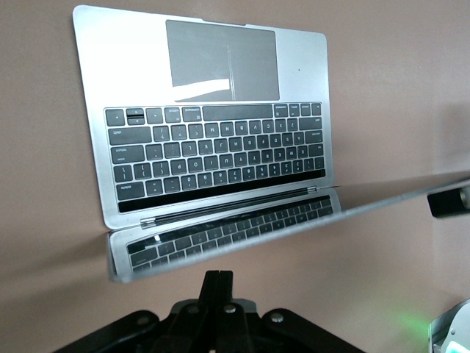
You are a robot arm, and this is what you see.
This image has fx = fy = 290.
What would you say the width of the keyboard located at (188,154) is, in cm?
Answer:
Looks like 10.2 centimeters.
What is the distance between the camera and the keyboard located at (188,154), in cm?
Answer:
Estimated at 31.6 centimeters.
